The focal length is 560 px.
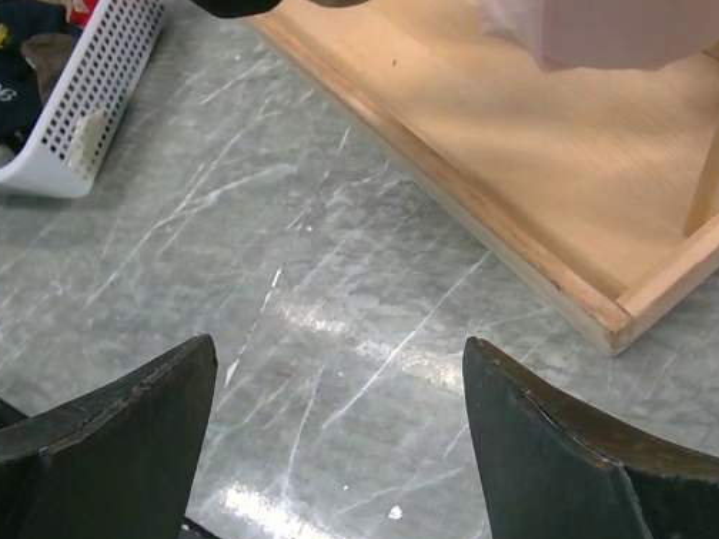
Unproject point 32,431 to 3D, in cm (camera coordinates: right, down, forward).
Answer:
(-5.0, 2.5, 8.4)

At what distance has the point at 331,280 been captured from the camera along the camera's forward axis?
47.0 centimetres

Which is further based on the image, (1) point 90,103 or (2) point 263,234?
(1) point 90,103

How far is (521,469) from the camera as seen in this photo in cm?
9.6

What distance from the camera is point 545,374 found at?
0.380 meters

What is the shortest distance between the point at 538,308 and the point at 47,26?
1.995ft

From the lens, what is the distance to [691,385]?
0.347 meters

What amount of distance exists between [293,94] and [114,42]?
0.211 m

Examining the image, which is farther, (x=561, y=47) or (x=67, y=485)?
(x=561, y=47)

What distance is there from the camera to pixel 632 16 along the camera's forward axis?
0.275 metres

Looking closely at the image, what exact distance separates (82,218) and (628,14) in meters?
0.560

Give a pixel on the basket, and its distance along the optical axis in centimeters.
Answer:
(119, 63), 62.3 centimeters

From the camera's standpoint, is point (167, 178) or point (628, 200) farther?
point (167, 178)

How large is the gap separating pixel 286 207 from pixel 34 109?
30.1 centimetres

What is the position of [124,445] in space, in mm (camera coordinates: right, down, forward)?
(-39, 29, 92)

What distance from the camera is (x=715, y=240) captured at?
325 mm

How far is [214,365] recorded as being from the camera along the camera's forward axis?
0.152 m

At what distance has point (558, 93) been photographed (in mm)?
460
